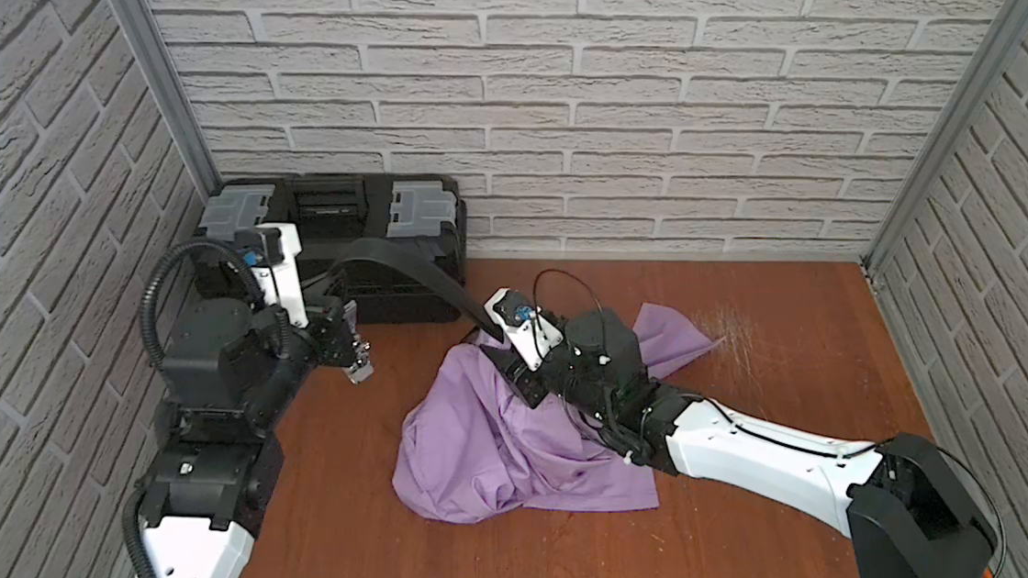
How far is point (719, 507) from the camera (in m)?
0.929
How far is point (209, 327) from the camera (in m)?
0.491
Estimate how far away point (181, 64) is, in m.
0.983
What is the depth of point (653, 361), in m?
1.058
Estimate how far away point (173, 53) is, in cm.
96.9
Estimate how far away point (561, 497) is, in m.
0.925
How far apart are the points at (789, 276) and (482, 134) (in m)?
0.613
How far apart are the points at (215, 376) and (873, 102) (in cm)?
101.6
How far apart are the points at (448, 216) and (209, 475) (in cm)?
63.8
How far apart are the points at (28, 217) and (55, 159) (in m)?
0.085
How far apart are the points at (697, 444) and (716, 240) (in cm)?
73.6
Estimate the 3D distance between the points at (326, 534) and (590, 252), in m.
0.682
